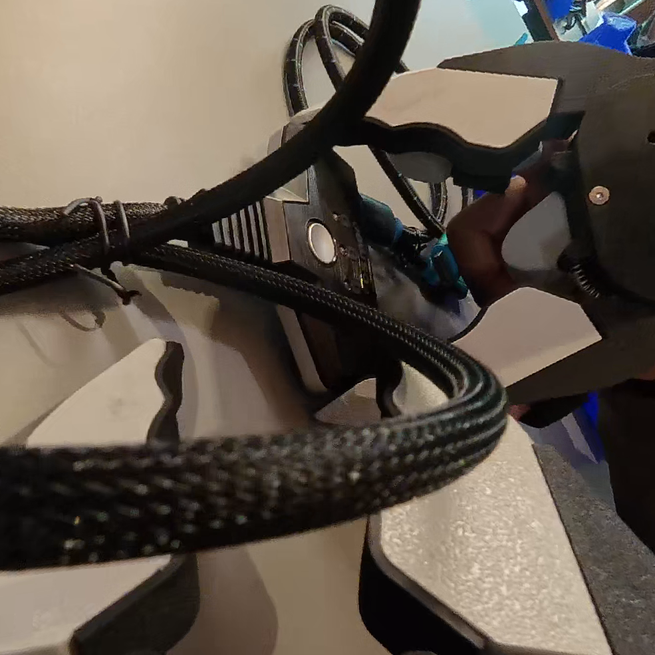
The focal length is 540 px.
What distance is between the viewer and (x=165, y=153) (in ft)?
0.60

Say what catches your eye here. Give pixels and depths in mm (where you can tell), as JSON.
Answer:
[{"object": "box", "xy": [324, 242], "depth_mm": 188}, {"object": "thick black braided cable", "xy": [72, 497]}]

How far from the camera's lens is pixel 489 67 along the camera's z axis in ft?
0.65

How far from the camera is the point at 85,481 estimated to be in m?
0.04

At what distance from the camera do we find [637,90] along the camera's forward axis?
185 millimetres

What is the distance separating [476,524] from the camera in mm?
76

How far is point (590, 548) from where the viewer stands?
74mm

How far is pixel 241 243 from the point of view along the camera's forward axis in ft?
0.53
